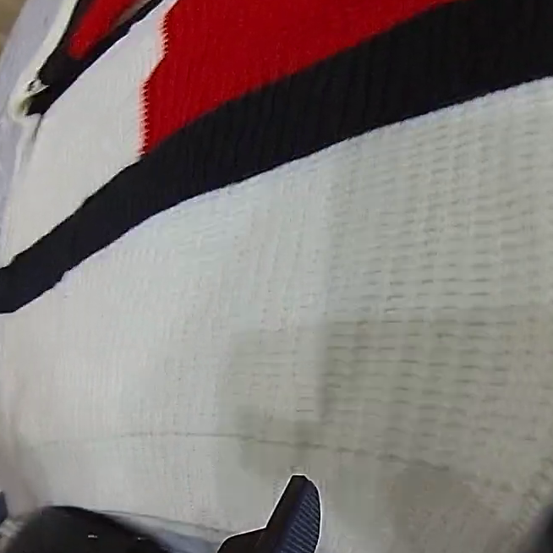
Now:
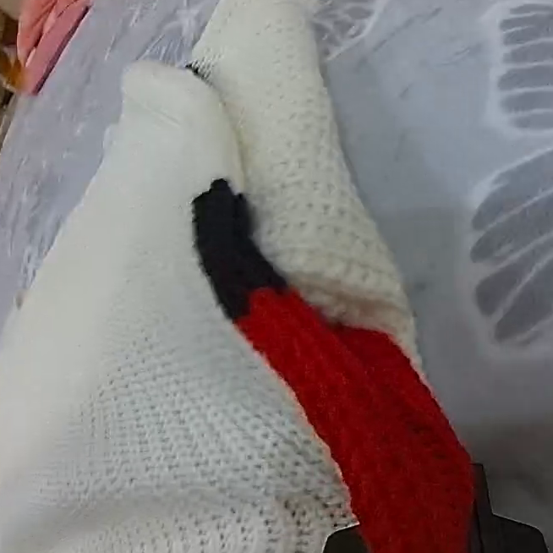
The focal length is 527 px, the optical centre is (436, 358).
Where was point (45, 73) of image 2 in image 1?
out of view
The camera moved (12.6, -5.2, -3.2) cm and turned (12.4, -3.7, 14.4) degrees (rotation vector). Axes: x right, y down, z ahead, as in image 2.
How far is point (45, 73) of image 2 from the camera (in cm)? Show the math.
Same point in image 1: out of view, so can't triangulate
Depth by eye ≈ 75.0 cm
